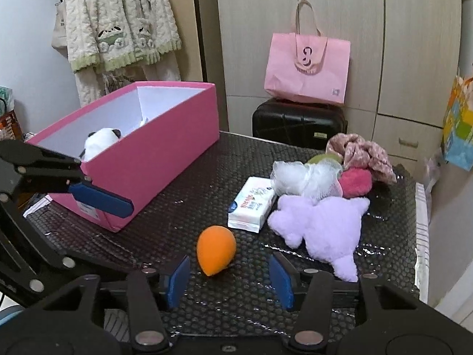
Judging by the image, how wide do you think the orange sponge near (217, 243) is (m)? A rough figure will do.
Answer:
0.04 meters
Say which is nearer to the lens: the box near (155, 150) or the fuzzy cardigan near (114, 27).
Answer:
the box
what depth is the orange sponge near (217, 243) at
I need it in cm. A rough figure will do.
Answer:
27 centimeters
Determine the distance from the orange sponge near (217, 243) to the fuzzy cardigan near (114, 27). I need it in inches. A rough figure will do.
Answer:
44 inches
